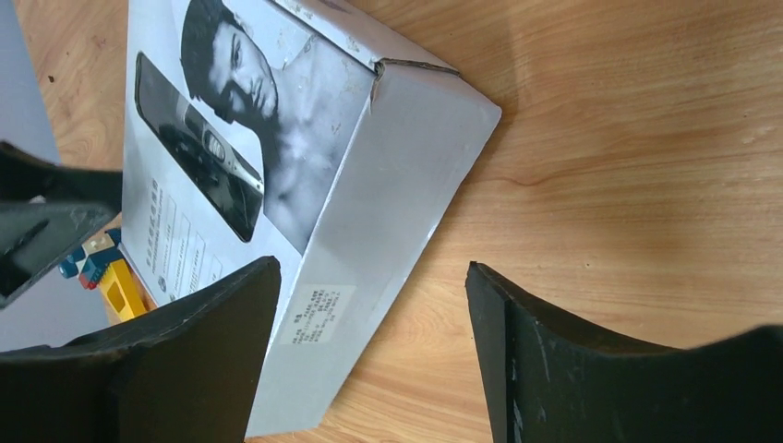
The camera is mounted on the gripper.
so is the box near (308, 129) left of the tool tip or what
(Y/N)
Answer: Y
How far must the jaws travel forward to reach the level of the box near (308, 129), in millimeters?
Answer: about 52 mm
